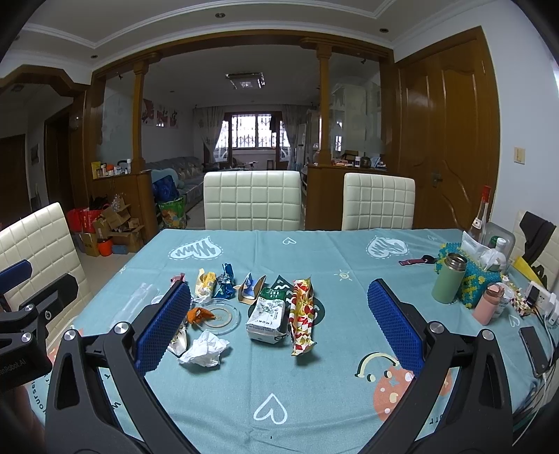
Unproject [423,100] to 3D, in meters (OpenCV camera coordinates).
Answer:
(1.271, -1.087, 1.349)

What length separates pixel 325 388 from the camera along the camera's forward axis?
0.756ft

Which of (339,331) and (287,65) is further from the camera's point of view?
(287,65)

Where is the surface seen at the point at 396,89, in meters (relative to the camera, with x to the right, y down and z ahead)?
(1.235, -1.416, 1.694)

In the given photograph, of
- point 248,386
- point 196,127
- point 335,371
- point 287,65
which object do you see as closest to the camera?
point 248,386

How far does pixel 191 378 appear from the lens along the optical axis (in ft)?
0.770

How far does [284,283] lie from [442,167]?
1596 millimetres

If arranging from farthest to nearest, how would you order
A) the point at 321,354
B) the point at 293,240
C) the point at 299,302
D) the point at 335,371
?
the point at 293,240, the point at 299,302, the point at 321,354, the point at 335,371

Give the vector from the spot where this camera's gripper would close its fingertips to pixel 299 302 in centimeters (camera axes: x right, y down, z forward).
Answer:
(3.7, 11.4, 26.2)

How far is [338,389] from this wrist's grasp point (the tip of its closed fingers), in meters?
0.232

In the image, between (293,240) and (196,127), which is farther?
(196,127)

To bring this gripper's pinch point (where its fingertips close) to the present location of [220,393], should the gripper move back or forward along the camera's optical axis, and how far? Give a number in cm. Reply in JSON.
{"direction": "forward", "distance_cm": 9.0}

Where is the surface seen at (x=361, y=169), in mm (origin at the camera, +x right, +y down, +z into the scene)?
(847, -558, 2049)

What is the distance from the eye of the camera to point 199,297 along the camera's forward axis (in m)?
0.402

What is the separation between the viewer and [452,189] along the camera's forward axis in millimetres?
1188

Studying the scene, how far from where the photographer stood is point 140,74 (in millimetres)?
1587

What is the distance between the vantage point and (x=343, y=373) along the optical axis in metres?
0.253

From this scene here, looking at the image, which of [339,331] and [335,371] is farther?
[339,331]

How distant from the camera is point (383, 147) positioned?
2.139 m

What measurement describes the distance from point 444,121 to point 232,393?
192.0 centimetres

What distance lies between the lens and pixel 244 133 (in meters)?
5.037

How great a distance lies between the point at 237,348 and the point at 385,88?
2662 mm

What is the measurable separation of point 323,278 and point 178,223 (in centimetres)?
255.4

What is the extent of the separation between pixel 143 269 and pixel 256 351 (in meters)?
0.388

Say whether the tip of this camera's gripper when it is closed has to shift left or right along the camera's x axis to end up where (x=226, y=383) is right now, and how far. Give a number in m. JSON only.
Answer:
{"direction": "left", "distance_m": 0.075}

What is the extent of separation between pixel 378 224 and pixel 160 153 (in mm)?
4242

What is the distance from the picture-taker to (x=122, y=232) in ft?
6.289
